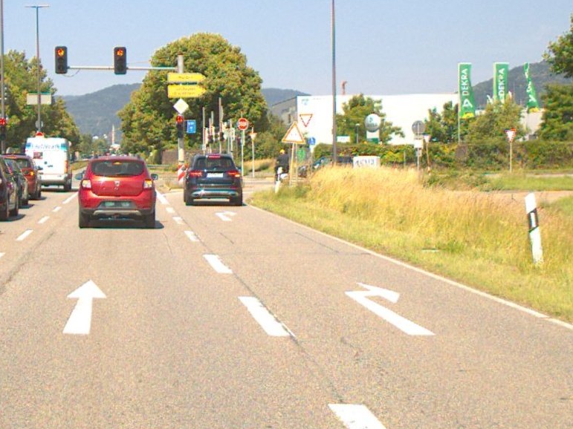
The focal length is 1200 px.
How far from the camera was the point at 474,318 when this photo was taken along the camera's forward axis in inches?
474

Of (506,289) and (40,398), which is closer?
(40,398)

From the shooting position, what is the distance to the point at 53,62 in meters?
62.9

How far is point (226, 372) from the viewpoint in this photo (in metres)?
8.68

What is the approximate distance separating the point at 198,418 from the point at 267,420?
1.35 ft

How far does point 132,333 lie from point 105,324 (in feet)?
1.56

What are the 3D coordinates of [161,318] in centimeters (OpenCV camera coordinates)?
(-120, 97, 1159)

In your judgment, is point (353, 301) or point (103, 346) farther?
point (353, 301)

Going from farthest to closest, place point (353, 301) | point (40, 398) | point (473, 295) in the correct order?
point (473, 295) → point (353, 301) → point (40, 398)

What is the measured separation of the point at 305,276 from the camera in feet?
52.5

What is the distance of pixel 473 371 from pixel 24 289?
6.74 meters

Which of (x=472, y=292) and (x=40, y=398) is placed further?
(x=472, y=292)

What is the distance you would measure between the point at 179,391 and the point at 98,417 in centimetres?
95

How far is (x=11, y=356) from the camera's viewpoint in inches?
363

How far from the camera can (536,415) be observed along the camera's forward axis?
7482 millimetres

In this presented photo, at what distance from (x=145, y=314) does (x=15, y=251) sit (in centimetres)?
793

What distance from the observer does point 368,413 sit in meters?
7.40

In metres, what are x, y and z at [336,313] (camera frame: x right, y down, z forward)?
(0.48, 0.94, 12.06)

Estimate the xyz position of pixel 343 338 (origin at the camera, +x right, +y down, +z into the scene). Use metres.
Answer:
(0.49, 1.02, 10.59)

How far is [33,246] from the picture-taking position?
20.7m

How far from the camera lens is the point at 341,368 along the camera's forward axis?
9012 millimetres

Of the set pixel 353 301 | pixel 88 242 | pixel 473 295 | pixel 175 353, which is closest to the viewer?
pixel 175 353

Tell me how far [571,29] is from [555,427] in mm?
21374
